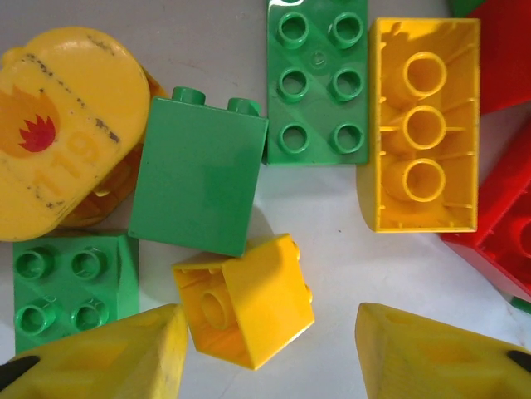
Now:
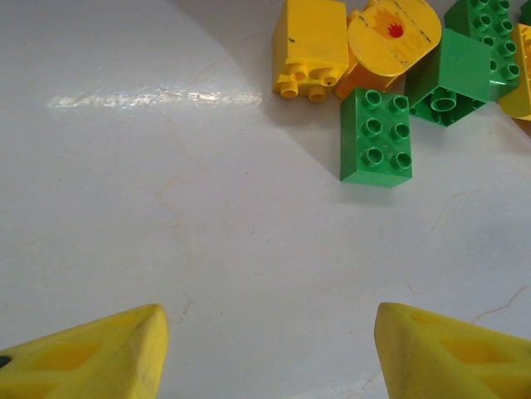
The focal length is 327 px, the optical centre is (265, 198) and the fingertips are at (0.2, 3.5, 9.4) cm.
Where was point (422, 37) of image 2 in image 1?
[101, 136]
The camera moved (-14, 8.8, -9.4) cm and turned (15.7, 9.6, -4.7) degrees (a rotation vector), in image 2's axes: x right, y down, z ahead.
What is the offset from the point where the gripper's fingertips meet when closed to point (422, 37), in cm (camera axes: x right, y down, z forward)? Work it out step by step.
Same point in image 1: (101, 136)
Lens distortion: small
Without the rotation = (101, 136) rotated by (-15.7, -9.6, 4.7) degrees = (32, 208)
Shift in x = 32 - 422 = -390 px
Pixels from centre = 32 - 265 = -233 px
Depth = (focal length * move right - pixels from centre * move ahead) / shift = (327 * (-14) - (-233) * (-9.4)) / (-390) = (-4578 - 2190.2) / (-390) = -6768.2 / (-390) = 17.4 cm
Right of the camera = (x - centre x) * depth / focal length = (422 - 265) * 17.4 / 327 = 8.4 cm
Down from the camera = (y - centre y) * depth / focal length = (37 - 198) * 17.4 / 327 = -8.6 cm
Offset = (right, down, depth) - fingertips = (8.4, -8.6, 17.4) - (0.2, 3.5, 9.4) = (8.2, -12.1, 8.0) cm
Between the fingers? no
